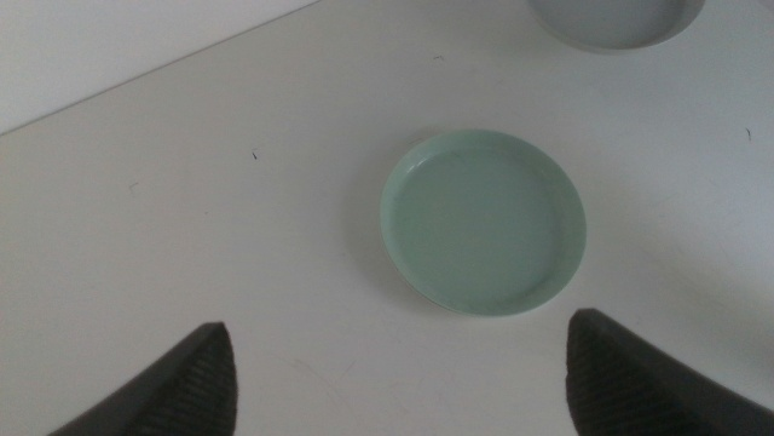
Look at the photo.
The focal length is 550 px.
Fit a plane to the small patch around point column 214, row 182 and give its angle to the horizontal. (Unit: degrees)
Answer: Approx. 0°.
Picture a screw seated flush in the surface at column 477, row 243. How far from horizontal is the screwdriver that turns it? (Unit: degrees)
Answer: Approx. 80°.
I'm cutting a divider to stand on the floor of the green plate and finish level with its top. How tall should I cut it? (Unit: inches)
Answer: Approx. 0.9 in.
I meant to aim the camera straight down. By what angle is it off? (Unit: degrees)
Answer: Approx. 28°.
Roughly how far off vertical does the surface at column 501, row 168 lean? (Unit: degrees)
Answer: Approx. 73°.
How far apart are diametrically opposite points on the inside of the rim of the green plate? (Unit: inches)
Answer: Approx. 7.1 in.
